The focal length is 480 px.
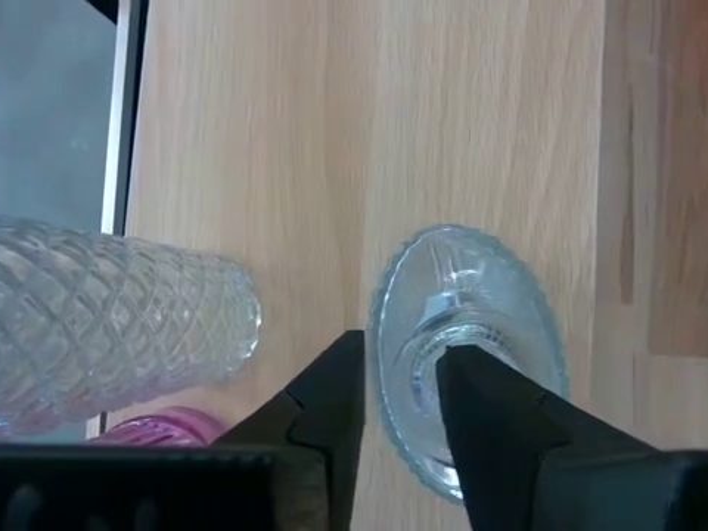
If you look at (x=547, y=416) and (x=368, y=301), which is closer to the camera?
(x=547, y=416)

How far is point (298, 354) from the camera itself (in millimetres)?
192

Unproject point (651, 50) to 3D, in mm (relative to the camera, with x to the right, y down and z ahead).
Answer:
(134, -97, 211)

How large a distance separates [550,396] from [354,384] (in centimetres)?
3.1

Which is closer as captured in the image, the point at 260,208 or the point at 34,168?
the point at 260,208

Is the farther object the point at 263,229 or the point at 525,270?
the point at 263,229

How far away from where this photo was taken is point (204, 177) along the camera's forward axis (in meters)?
0.206

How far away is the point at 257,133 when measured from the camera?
0.203m

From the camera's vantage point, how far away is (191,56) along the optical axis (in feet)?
0.698

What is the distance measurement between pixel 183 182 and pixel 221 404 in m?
0.096

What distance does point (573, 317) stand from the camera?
0.169m

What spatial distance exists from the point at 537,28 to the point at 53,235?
0.176 meters

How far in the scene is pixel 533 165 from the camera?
17.6 cm

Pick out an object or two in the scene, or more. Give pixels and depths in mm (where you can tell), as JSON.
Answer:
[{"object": "pink vase", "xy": [162, 432], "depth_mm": 178}, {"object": "clear diamond-cut vase", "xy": [81, 325]}]

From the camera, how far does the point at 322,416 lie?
66mm

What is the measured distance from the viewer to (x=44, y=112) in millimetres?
1355

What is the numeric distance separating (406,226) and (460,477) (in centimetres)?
11.2

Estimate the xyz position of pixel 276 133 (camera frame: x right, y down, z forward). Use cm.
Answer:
(-3.2, -5.5, 20.1)
